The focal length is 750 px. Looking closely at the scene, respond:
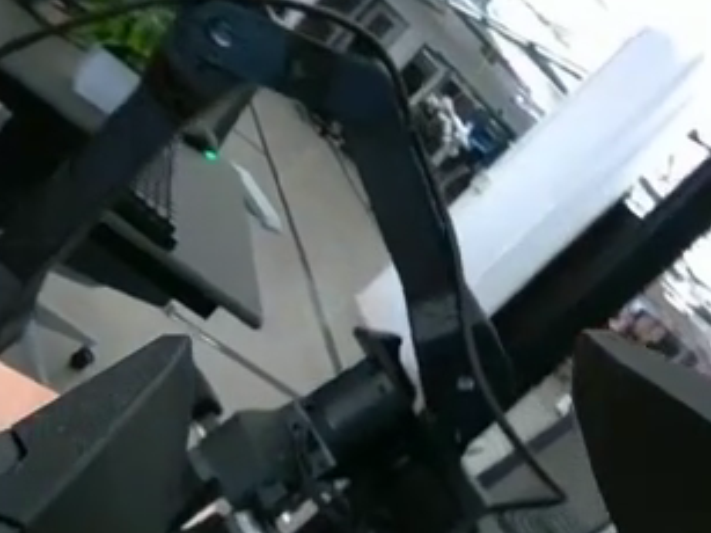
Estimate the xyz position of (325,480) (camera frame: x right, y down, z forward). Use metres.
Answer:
(-0.020, 0.135, 0.480)

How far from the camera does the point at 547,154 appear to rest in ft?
13.735

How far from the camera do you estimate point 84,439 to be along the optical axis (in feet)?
0.237

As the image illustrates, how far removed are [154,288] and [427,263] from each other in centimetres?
66.9

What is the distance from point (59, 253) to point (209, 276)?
577 millimetres

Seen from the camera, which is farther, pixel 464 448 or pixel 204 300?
pixel 204 300

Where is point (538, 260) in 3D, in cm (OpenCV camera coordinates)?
(103.9, -3.8, 436.3)

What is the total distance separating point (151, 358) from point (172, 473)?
1.5 cm

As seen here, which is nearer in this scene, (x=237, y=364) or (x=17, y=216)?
(x=17, y=216)

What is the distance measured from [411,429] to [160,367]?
0.418 meters

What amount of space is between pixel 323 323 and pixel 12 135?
3.090m

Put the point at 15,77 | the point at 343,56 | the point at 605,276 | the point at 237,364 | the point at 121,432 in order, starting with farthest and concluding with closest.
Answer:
the point at 237,364, the point at 15,77, the point at 605,276, the point at 343,56, the point at 121,432

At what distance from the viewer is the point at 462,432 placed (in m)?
0.476

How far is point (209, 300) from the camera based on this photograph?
1.042 metres

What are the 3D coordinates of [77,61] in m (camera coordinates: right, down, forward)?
(-0.388, -0.285, 1.012)

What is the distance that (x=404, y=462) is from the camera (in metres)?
0.499

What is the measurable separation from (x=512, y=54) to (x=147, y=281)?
170.62 inches

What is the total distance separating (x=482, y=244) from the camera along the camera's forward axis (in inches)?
171.41

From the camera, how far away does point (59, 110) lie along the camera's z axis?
87.9cm

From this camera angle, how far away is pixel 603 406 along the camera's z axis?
9.9 centimetres

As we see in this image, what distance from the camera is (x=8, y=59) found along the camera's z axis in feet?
2.850

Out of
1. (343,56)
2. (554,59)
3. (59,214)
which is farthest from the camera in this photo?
(554,59)

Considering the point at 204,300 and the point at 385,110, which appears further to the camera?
the point at 204,300
